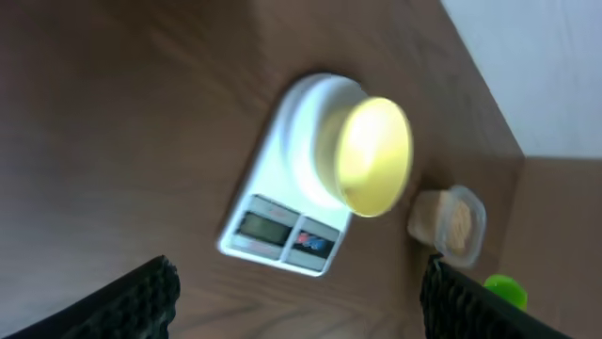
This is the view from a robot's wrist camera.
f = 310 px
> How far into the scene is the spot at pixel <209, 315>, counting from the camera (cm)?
29.6
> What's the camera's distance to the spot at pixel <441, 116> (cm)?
56.3
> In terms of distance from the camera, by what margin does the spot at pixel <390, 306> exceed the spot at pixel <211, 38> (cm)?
24.9
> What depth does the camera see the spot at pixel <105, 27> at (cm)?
21.7
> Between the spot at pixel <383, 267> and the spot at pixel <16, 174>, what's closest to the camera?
spot at pixel <16, 174>
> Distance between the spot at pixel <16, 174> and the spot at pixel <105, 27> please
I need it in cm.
11.6
